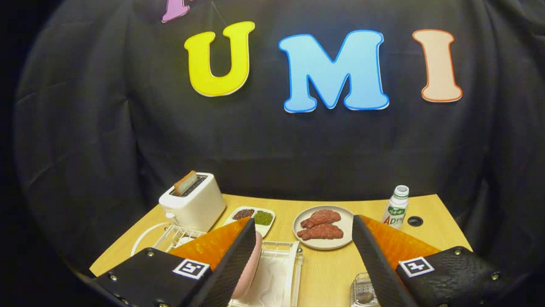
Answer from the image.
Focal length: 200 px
Q: Find the black cloth and give the pixel.
A: (301, 143)
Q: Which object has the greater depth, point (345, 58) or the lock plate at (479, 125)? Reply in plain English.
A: I can't see the lock plate here.
